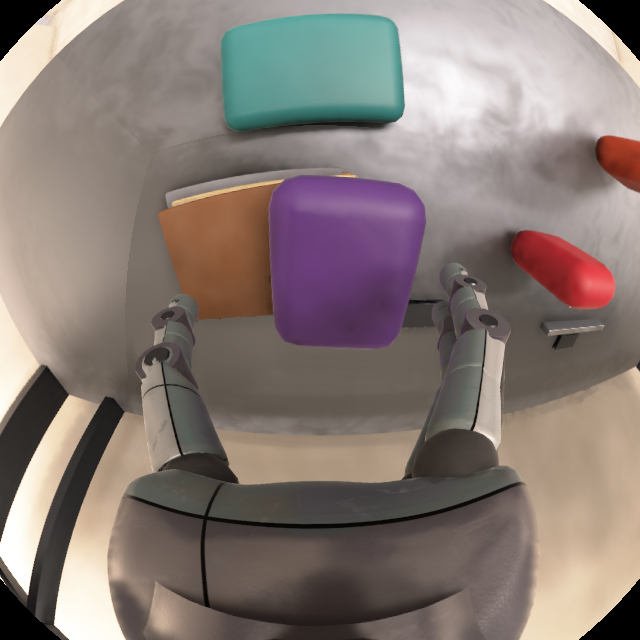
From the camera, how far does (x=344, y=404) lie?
1.330 feet

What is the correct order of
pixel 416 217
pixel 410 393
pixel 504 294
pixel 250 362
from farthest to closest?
pixel 410 393 → pixel 250 362 → pixel 504 294 → pixel 416 217

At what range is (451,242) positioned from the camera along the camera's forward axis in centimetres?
24.0

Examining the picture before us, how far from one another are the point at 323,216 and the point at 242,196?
0.086m

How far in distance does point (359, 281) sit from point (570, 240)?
1.139 ft

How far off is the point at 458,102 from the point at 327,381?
401 mm

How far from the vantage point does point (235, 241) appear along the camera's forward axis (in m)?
0.210

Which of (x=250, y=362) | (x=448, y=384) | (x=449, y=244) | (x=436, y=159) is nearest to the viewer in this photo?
(x=448, y=384)

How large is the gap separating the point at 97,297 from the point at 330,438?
0.568 m

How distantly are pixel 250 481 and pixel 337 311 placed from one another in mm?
481

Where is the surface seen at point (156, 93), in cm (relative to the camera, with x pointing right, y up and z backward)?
(-17.5, 24.2, -14.2)

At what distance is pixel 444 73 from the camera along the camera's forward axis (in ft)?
0.436

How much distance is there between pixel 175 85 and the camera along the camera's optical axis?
14.1 cm

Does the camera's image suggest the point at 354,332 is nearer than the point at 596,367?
Yes

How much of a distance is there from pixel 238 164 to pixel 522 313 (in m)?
0.422

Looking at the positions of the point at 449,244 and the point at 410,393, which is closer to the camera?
the point at 449,244

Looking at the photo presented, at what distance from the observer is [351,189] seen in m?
0.145

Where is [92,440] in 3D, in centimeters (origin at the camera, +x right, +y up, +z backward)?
(-54.3, -28.8, -36.2)

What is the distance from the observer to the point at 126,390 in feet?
1.428

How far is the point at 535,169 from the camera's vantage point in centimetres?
17.3

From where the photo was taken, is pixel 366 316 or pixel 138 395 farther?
pixel 138 395

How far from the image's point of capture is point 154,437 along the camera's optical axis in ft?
0.164

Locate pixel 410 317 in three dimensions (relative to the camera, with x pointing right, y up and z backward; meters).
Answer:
(0.110, 0.003, -0.287)
